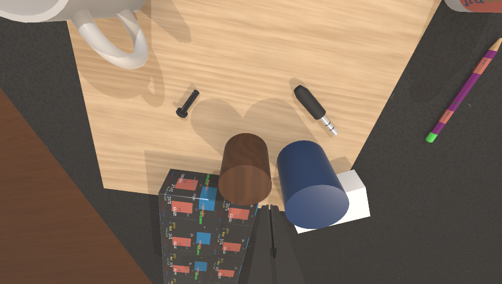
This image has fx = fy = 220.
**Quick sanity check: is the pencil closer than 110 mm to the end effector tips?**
No.

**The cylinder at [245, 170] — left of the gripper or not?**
Yes.

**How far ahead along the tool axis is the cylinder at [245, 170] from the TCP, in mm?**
59 mm more.

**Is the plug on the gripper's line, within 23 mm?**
No.

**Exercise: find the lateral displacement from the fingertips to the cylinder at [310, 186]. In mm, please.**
39 mm to the right or so.

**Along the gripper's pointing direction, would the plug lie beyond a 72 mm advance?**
Yes.

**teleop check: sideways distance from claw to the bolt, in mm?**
My estimate is 74 mm to the left.

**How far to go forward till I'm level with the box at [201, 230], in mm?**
71 mm along the approach axis.

